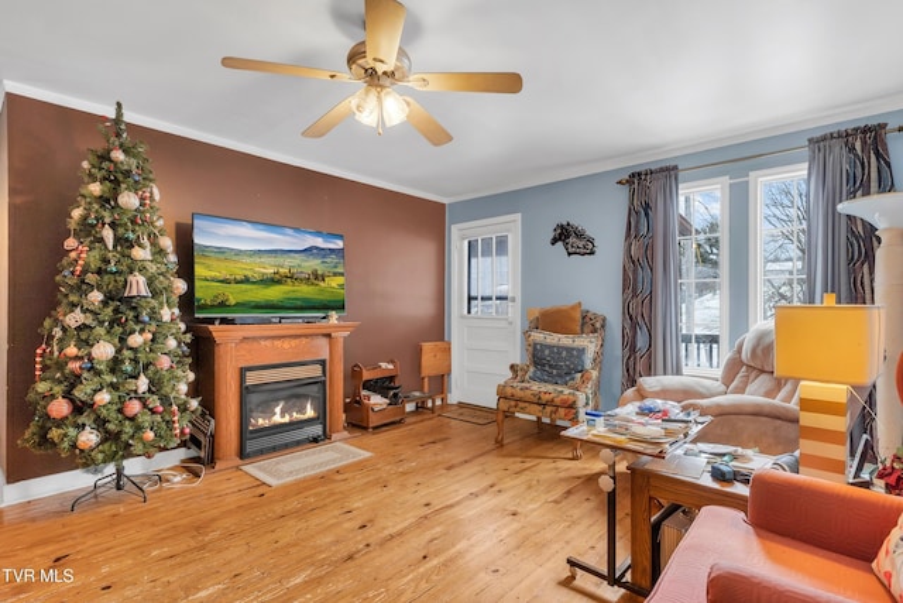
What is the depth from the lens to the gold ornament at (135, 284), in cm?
260.5
